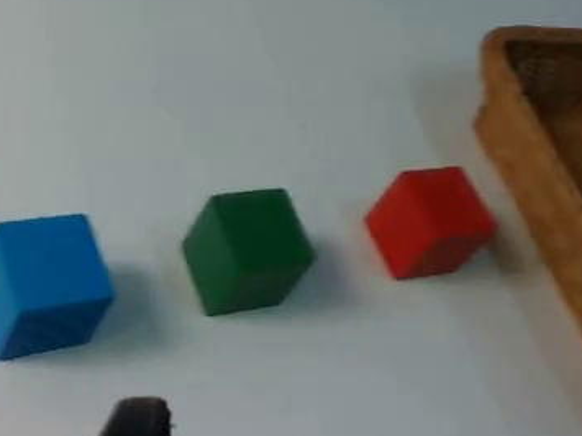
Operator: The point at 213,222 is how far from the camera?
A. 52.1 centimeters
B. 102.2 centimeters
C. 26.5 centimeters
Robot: A
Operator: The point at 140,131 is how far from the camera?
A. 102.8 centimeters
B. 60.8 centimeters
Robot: B
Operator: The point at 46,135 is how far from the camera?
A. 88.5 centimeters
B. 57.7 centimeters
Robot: B
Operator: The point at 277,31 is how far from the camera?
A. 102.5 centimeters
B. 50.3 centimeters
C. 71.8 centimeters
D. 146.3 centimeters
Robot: C
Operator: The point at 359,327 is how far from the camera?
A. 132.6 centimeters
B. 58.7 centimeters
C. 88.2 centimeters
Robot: B
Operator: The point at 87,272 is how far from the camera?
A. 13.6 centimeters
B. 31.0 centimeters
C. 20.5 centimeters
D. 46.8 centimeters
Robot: D
